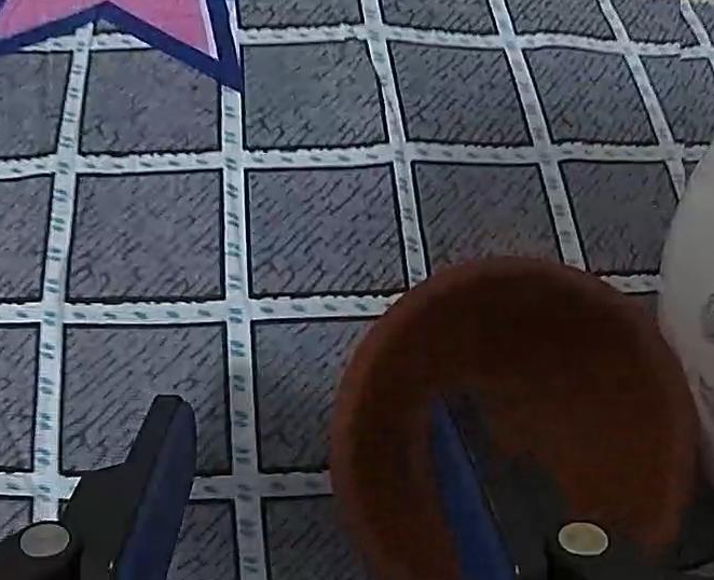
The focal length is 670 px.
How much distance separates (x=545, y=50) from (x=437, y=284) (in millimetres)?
105

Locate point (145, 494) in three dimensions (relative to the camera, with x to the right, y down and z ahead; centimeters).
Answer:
(-2.9, 2.9, 8.7)

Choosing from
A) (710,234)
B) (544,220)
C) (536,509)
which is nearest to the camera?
(536,509)

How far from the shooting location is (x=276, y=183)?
6.34 inches

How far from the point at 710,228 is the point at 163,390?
0.383 ft

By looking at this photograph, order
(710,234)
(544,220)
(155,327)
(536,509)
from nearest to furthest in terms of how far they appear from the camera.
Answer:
(536,509) → (710,234) → (155,327) → (544,220)

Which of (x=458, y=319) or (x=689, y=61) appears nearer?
(x=458, y=319)

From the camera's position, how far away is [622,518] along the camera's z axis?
0.119 m

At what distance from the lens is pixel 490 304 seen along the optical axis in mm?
130

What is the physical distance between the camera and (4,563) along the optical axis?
0.068m

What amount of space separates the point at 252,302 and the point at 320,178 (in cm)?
3.7

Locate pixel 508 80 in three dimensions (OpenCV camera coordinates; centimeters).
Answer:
(4.5, -6.1, 18.4)

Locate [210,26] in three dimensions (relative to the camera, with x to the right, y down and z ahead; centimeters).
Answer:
(-4.1, -7.4, 17.3)

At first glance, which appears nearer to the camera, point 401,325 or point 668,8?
point 401,325

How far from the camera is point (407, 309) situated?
0.123 m

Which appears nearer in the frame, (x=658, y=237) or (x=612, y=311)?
(x=612, y=311)

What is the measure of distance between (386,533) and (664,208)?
0.123 metres

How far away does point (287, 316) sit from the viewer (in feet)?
0.490

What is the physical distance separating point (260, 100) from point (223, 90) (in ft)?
0.035

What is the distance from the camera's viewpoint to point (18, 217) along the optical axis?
5.75 inches

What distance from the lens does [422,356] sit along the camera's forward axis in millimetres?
129

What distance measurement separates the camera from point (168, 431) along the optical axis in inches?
3.99

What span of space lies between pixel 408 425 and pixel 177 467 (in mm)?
48
